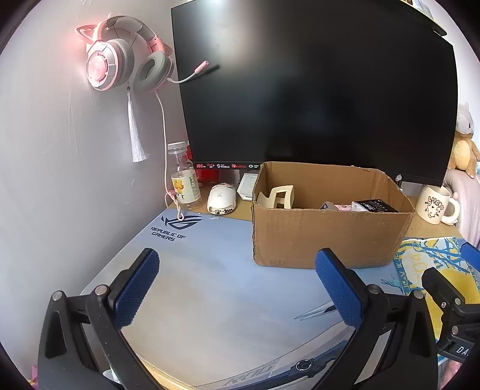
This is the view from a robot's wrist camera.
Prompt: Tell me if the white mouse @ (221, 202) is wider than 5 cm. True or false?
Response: true

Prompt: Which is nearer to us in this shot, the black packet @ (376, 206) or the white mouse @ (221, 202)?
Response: the black packet

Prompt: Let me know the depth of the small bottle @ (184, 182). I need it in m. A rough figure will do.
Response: about 0.38 m

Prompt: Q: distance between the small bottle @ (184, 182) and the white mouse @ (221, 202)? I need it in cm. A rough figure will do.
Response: about 9 cm

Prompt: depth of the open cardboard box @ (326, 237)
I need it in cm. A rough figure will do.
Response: about 20 cm

